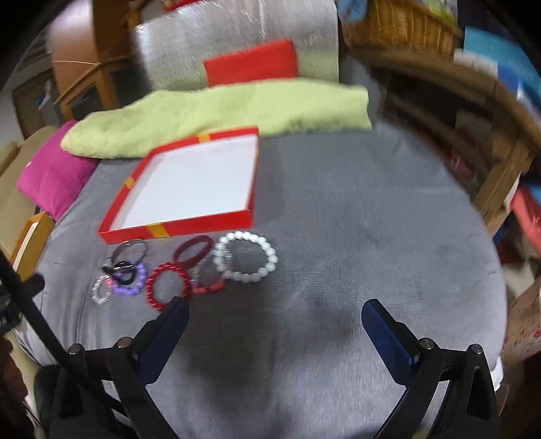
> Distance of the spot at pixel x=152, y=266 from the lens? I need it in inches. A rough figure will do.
Roughly 9 in
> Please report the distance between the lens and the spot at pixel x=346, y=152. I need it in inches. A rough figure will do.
Roughly 14 in
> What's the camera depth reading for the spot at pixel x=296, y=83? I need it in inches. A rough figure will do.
Roughly 16 in
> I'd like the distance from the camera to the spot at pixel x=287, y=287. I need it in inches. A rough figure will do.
Roughly 8 in
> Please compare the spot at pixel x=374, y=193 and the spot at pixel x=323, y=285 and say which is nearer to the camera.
The spot at pixel x=323, y=285
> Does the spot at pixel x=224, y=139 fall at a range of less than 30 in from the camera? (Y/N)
Y
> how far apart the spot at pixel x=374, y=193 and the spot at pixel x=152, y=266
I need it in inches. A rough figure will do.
Roughly 13 in
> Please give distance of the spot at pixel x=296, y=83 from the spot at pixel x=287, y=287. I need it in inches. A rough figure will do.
Roughly 19 in
